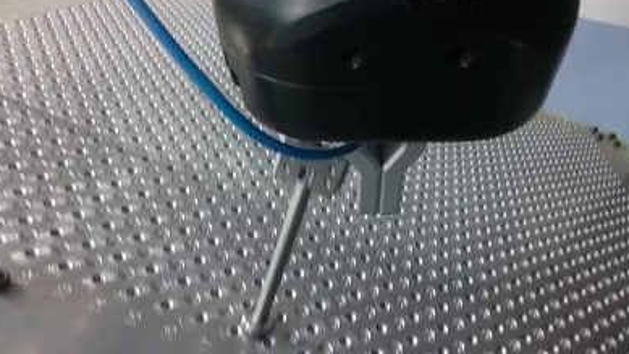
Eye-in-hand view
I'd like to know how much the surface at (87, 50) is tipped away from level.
~0 degrees

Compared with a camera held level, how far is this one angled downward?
~31 degrees

